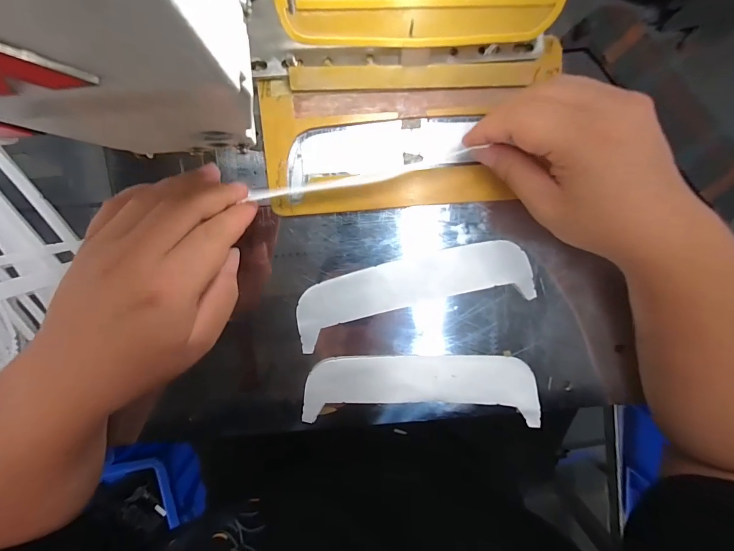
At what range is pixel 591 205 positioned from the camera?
207mm

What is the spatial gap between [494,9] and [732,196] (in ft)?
0.796

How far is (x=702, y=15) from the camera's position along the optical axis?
262 millimetres

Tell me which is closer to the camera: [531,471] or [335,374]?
[335,374]

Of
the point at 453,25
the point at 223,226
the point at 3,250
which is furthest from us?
the point at 3,250

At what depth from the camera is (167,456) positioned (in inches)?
22.96

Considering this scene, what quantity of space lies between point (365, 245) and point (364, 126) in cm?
9.1

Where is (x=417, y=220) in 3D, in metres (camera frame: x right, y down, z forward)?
(0.041, -0.044, 0.282)

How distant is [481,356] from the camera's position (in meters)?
0.300

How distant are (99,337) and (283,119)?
0.187 metres

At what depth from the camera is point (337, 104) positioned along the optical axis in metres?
0.263

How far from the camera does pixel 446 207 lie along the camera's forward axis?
280 mm

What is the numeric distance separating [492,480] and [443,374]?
0.242 m

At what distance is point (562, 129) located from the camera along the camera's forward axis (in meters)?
0.191

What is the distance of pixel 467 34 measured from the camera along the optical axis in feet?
0.779

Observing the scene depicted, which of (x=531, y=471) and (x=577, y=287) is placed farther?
(x=531, y=471)

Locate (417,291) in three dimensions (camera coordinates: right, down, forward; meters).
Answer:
(0.042, 0.014, 0.291)

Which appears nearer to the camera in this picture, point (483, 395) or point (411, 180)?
point (411, 180)

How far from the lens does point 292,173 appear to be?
269mm

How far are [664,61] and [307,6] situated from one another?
0.908ft

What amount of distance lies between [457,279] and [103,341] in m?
0.243

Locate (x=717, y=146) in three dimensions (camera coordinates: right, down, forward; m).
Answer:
(0.276, -0.102, 0.283)

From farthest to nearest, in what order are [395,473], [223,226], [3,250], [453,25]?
1. [395,473]
2. [3,250]
3. [453,25]
4. [223,226]
